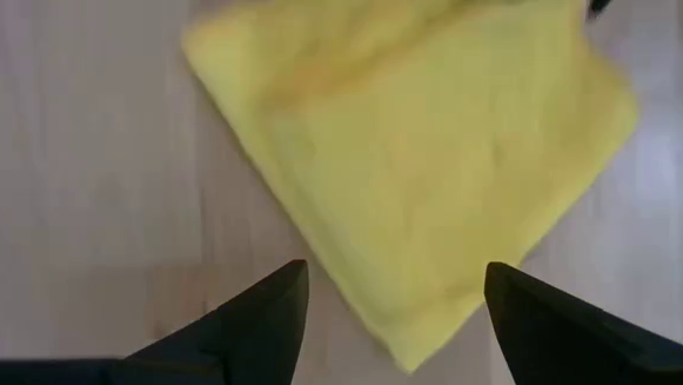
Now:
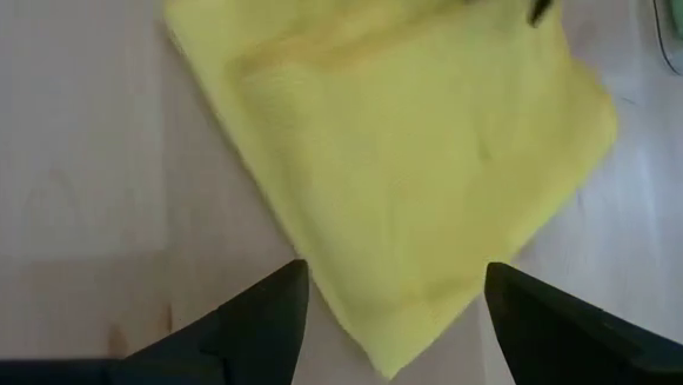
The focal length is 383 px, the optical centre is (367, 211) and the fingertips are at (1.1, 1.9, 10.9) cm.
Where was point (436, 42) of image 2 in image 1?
[448, 51]
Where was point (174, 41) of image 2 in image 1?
[199, 78]
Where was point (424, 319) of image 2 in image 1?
[441, 314]
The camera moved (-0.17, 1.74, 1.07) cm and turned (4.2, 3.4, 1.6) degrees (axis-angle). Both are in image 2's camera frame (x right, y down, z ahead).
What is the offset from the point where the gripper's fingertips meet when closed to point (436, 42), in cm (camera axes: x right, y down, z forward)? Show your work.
Match in image 1: (448, 51)
Lens distortion: small
With the camera's turn undone = (448, 51) rotated by (-4.2, -3.4, -1.6) degrees = (419, 83)
Parallax in y = 83 - 42 = 41 px
Pixels from centre = 83 - 211 = -128 px
Depth = (focal length × move down - pixels from centre × move ahead) / parallax = (383 × 1.74 - (-128) × 1.07) / 41 = (666.42 - (-136.96)) / 41 = 803.38 / 41 = 19.6 cm
Right of the camera = (x - centre x) × depth / focal length = (436 - 367) × 19.6 / 383 = 3.5 cm
Down from the camera = (y - centre y) × depth / focal length = (42 - 211) × 19.6 / 383 = -8.6 cm
From the fingertips = (right, down, depth) - fingertips = (3.5, -8.6, 19.6) - (1.1, 1.9, 10.9) = (2.4, -10.5, 8.7) cm
Between the fingers? no
